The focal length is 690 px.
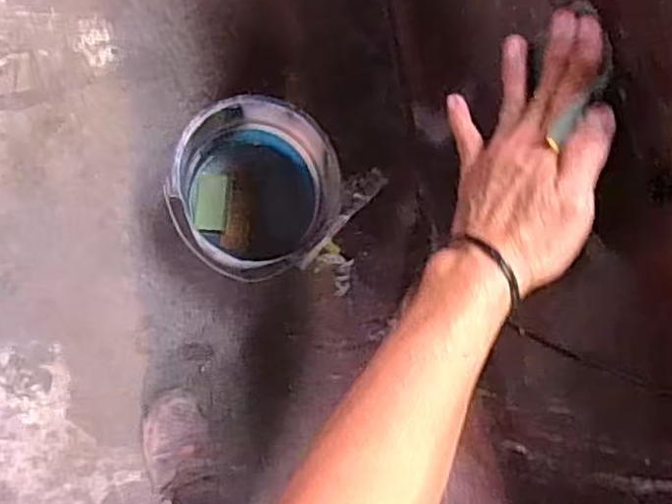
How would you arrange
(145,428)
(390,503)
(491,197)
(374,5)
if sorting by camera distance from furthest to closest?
1. (374,5)
2. (145,428)
3. (491,197)
4. (390,503)

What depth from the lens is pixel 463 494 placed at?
852 mm

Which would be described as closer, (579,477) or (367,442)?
(367,442)

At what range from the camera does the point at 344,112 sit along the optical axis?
130.5 cm

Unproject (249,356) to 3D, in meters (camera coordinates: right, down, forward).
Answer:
(-0.155, 0.186, 1.222)

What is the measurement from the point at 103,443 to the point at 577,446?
857 millimetres

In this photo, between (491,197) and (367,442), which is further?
(491,197)

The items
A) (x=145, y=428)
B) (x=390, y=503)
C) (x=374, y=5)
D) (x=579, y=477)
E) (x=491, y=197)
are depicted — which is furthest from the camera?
(x=374, y=5)

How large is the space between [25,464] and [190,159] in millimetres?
573

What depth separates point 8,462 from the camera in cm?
109.5

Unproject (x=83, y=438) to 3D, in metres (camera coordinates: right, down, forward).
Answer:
(-0.424, 0.313, 1.130)

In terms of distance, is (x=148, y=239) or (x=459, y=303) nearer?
(x=459, y=303)

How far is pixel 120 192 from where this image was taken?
1177 mm

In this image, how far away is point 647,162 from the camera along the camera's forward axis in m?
0.517

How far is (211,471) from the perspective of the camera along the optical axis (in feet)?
3.552

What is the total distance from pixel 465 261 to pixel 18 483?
95.6 centimetres

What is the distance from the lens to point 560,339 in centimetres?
54.9

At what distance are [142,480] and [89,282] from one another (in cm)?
34.6

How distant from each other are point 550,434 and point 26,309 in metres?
0.896

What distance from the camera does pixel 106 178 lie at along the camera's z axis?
1.171 metres

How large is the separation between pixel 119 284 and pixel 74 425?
0.248 meters

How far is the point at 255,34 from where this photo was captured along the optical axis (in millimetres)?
1285

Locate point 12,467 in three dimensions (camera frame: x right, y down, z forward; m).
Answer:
(-0.530, 0.352, 1.094)
